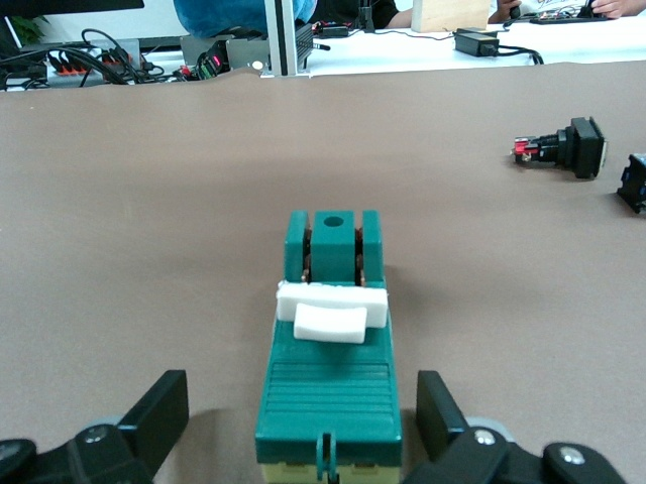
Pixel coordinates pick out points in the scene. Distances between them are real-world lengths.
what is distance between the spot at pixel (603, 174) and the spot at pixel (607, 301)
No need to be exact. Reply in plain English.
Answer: Somewhere around 162mm.
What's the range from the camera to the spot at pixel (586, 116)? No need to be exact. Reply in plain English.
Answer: It's 423mm away.
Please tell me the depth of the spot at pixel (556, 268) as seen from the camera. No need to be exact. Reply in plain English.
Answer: Depth: 214mm.
